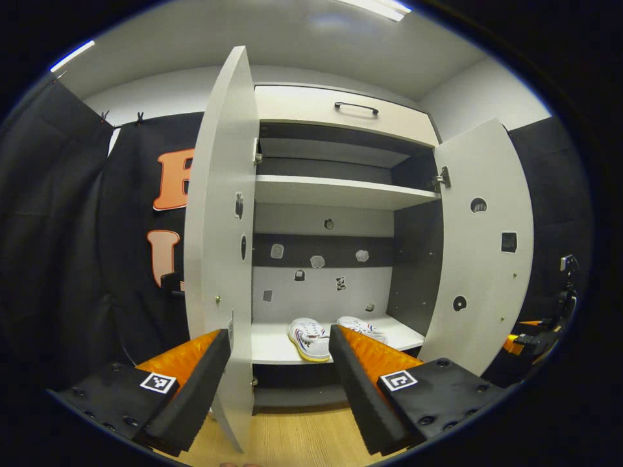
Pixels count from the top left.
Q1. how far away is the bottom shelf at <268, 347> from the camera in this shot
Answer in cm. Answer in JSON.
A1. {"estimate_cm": 44}

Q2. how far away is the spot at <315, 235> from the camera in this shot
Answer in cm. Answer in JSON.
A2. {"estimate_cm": 70}

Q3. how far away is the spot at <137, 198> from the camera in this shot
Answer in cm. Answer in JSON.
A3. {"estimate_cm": 75}

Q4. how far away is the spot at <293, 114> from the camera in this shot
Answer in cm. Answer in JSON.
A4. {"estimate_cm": 44}

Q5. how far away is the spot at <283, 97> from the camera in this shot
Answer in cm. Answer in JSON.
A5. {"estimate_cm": 44}

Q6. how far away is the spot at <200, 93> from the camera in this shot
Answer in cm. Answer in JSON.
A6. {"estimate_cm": 105}

